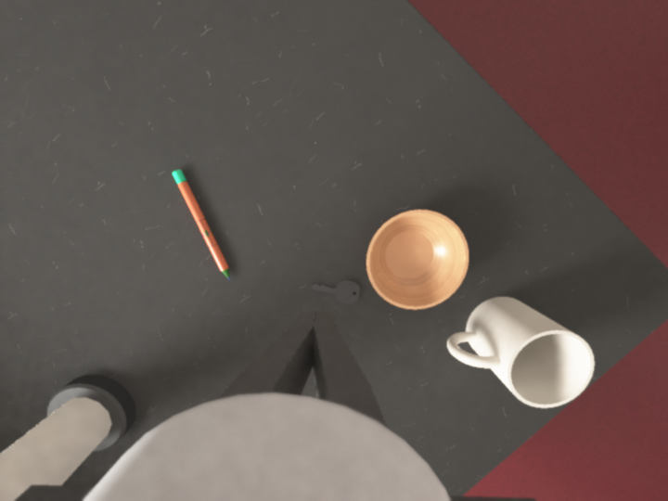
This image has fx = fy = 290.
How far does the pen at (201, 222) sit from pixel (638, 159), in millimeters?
1239 millimeters
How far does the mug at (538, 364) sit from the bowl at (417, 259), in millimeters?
165 millimeters
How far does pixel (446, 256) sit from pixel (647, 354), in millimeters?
1260 millimeters
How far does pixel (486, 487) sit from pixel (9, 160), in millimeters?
1599 millimeters
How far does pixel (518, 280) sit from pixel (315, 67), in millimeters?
307 millimeters
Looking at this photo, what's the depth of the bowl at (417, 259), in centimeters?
31.2 centimeters
